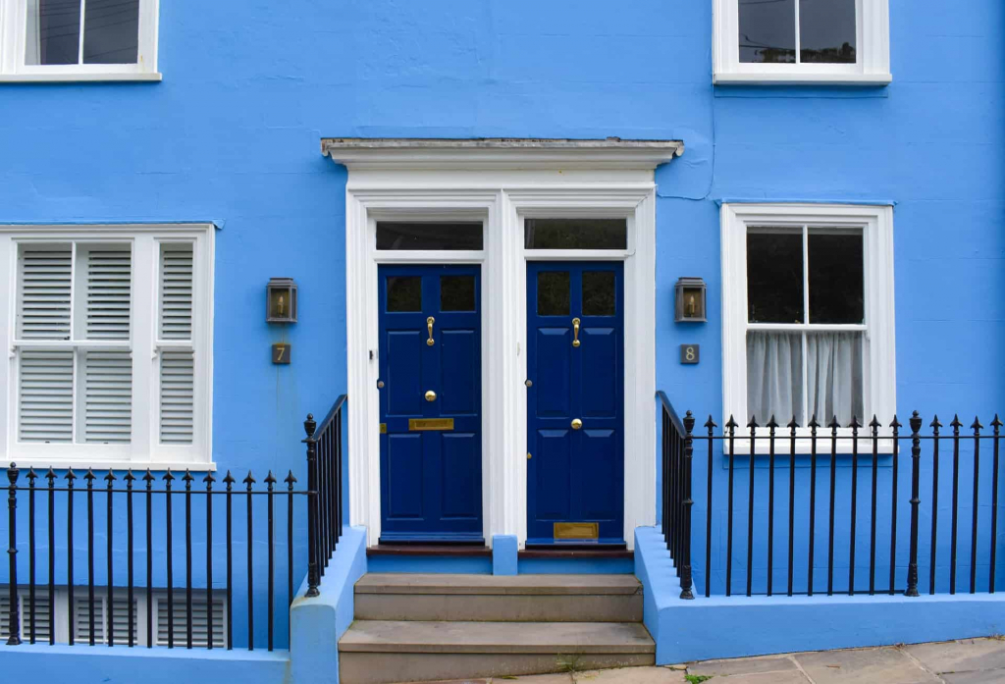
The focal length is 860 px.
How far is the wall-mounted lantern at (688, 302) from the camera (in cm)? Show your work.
Opposite edges: (690, 277), (690, 322)
Real size ≈ 30.8 cm
Apparent size = 322 - 277 = 45 px
Distance from the camera = focal length · real size / apparent size = 860 · 30.8 / 45 = 588.6 cm
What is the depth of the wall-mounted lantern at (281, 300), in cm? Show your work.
Opposite edges: (281, 277), (281, 323)
Real size ≈ 31.3 cm
Apparent size = 323 - 277 = 46 px
Distance from the camera = focal length · real size / apparent size = 860 · 31.3 / 46 = 585.2 cm
